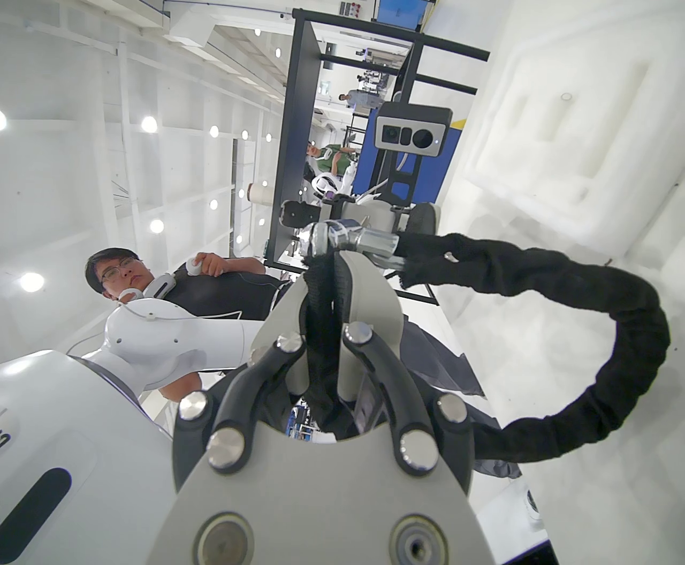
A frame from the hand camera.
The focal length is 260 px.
What's the depth to the spot at column 106, row 88? Round it. Reply in plain English. The scene depth at the spot at column 106, row 88 is 2.5m.
The spot at column 273, row 122 and the spot at column 360, row 211: distance? Round it. Reply in plain English. The estimated distance from the spot at column 360, row 211 to the spot at column 273, row 122 is 6.7m.
how far is the spot at column 317, row 448 from the spot at column 151, row 504 in real life
Round it. Reply in plain English. Between the spot at column 151, row 504 and the spot at column 317, row 448, the distance is 0.3m.
Compared with the spot at column 196, row 183, is the spot at column 99, row 222 closer to the camera? yes
Please report the distance between the lens and the spot at column 273, row 122. Round it. Reply in plain English. The camera sees the spot at column 273, row 122 at a depth of 5.8m.
Between the spot at column 360, row 211 and the spot at column 317, row 448, what's closest to the camera? Reply in plain English. Between the spot at column 317, row 448 and the spot at column 360, row 211, the nearer to the camera turns out to be the spot at column 317, row 448.
Checking: how far is the spot at column 151, row 504 from my camera right now? Round it. Reply in plain English. In this image, the depth of the spot at column 151, row 504 is roughly 0.2m.
